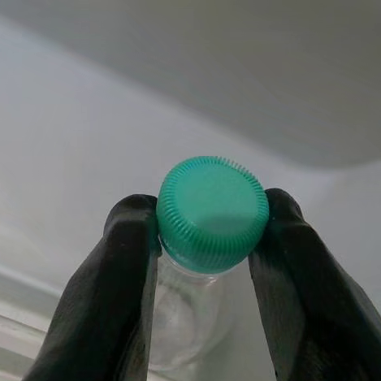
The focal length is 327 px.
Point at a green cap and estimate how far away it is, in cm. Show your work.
Position in the image: (212, 213)
Edges: (188, 269), (231, 161)
Span in pixels = sqrt((231 - 188)^2 + (269 - 161)^2) = 116 px
Real span: about 3.2 cm
Depth = focal length * real span / span in pixels = 327 * 3.2 / 116 = 9.0 cm
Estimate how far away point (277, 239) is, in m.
0.07
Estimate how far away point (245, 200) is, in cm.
8.6
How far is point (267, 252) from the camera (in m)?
0.08
